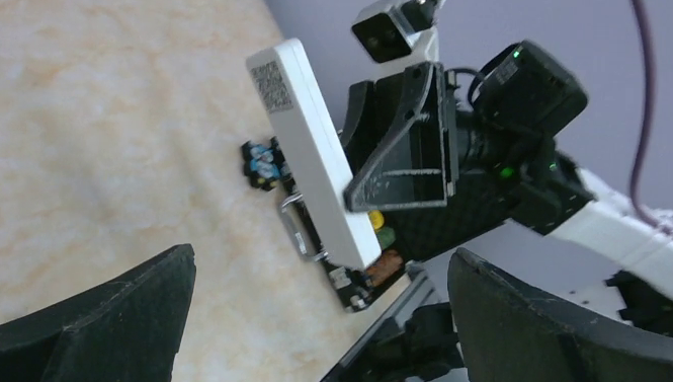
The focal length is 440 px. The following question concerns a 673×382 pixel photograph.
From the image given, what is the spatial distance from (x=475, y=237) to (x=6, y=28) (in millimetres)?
755

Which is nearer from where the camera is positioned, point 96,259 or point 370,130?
point 370,130

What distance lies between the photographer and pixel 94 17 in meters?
0.529

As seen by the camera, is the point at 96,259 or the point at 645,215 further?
the point at 645,215

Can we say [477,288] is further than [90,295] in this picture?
Yes

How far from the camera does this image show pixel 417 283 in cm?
89.7

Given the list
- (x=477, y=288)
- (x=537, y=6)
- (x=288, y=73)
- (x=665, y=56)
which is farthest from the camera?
(x=537, y=6)

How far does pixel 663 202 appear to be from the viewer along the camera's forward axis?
2.380 feet

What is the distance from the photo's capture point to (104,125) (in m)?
0.472

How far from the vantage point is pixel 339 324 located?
64.4 centimetres

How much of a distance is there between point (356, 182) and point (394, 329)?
1.776 feet

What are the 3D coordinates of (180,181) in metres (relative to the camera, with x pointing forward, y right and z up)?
(0.524, -0.190, 0.011)

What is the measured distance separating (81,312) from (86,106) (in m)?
0.453

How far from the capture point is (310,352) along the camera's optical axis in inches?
22.47

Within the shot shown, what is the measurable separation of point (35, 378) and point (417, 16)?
0.326 meters

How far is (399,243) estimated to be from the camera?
0.825 metres

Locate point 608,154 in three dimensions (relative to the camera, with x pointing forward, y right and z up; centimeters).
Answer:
(74.7, 45.4, 6.1)

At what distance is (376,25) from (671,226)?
0.355m

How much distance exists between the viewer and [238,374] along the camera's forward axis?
1.535ft

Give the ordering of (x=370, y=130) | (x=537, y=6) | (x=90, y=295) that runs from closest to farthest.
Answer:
(x=90, y=295) → (x=370, y=130) → (x=537, y=6)

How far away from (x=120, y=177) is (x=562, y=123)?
1.404 feet

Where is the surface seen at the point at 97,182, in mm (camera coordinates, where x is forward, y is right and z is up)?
(436, -245, 8)

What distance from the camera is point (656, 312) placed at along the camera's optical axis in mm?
478
